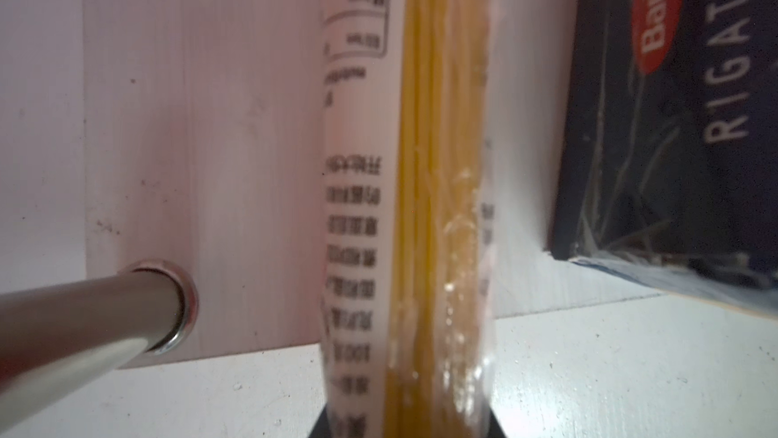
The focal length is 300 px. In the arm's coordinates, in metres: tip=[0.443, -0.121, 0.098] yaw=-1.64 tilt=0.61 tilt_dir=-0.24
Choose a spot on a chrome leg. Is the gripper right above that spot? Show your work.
Chrome leg: at (86, 312)
Going straight down, the gripper lands at: (393, 349)
Error right in the image ≈ -0.080 m
Error up in the image ≈ 0.022 m
Image right, in the arm's axes = (cos(yaw), sin(yaw)) = (cos(-1.64), sin(-1.64)) = (-0.069, -0.998)
Image up, in the arm's axes = (-sin(yaw), cos(yaw)) = (0.998, -0.069)
Move = error right × image right + error up × image up = -0.080 × (-0.069, -0.998) + 0.022 × (0.998, -0.069) = (0.027, 0.078) m
Goal = tip + move = (0.443, -0.121) + (0.027, 0.078) = (0.470, -0.043) m
Distance to move = √(0.027² + 0.078²) = 0.083 m
Lined up (within 0.02 m)? 0.083 ≥ 0.02, so no
